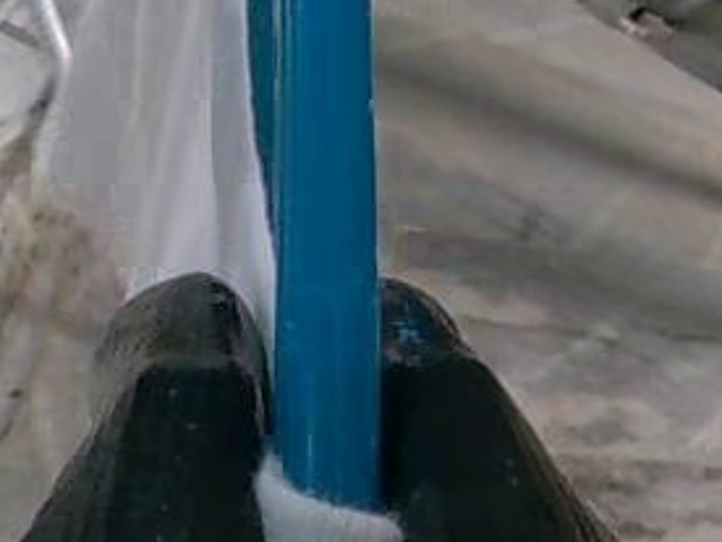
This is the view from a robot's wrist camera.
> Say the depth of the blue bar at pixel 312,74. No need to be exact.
0.08 m
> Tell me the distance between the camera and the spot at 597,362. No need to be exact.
1.28 m
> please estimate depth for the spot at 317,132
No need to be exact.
0.08 m
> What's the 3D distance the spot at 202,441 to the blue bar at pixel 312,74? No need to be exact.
0.03 m
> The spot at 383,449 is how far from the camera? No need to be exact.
0.07 m
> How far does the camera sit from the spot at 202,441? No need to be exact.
0.06 m
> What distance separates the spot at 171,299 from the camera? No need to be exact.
0.08 m
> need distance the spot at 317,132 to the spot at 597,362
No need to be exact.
1.24 m
